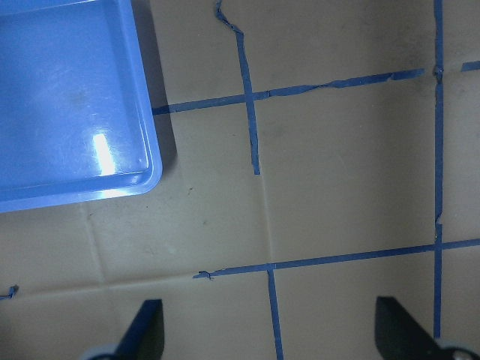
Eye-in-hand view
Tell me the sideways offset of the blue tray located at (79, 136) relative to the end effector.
Left by 9.0 inches

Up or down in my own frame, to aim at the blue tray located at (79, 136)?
Up

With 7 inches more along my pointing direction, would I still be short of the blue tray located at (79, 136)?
Yep

